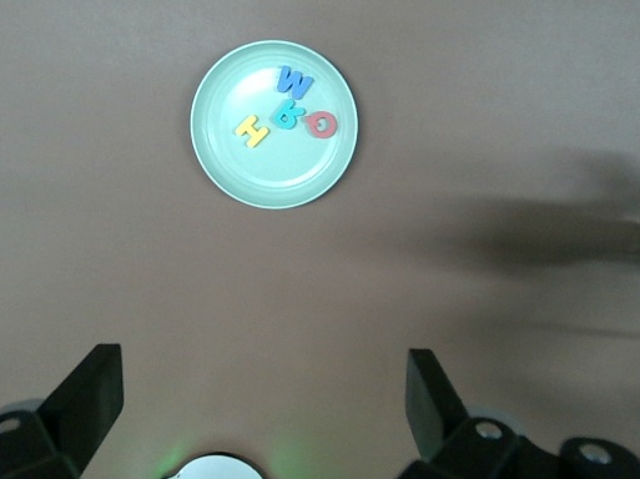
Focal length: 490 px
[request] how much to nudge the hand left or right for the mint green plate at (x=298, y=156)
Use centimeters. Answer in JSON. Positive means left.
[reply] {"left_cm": -1.3}
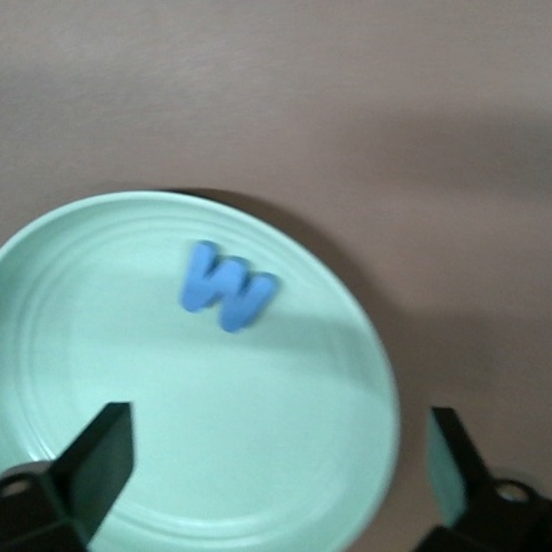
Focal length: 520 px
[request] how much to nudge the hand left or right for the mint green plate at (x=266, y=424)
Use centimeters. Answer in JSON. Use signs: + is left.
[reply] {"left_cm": 1.2}
